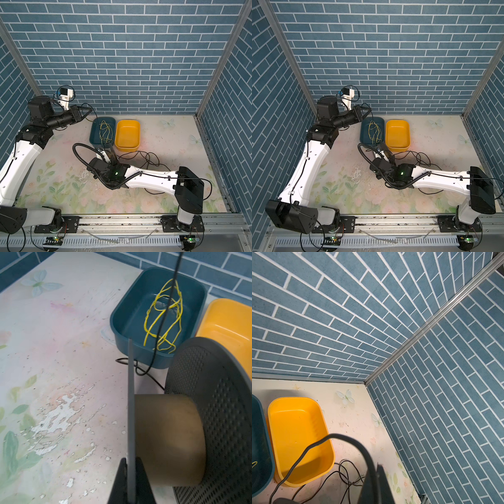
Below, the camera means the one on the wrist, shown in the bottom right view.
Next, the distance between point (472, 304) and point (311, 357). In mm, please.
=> about 768 mm
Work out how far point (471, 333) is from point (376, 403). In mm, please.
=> about 643 mm
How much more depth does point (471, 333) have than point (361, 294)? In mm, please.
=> about 227 mm
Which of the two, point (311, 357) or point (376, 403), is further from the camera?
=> point (376, 403)
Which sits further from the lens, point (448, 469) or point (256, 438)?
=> point (448, 469)
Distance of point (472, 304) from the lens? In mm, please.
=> about 704 mm
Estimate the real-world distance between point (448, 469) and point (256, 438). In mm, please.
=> about 824 mm
